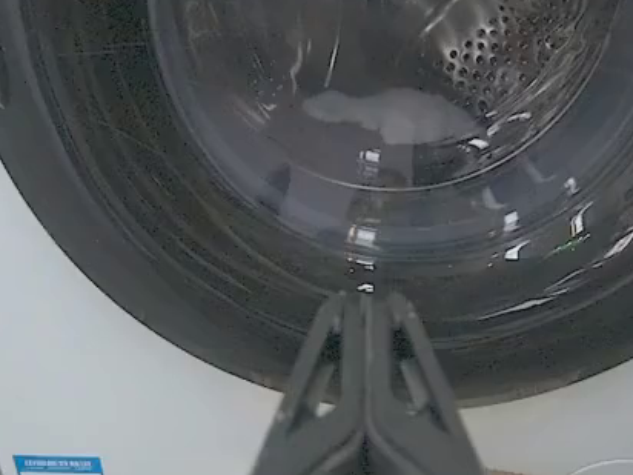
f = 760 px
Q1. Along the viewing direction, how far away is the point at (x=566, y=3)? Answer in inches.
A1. 17.3 in, roughly.

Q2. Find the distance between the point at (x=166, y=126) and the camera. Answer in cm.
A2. It's about 46.2 cm away.

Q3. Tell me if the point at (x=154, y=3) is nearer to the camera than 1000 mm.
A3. yes

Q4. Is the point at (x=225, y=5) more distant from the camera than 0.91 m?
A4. no

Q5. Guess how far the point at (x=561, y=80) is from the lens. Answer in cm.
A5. Around 46.1 cm.

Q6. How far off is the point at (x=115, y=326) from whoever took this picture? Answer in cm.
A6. Roughly 53.7 cm from the viewpoint.

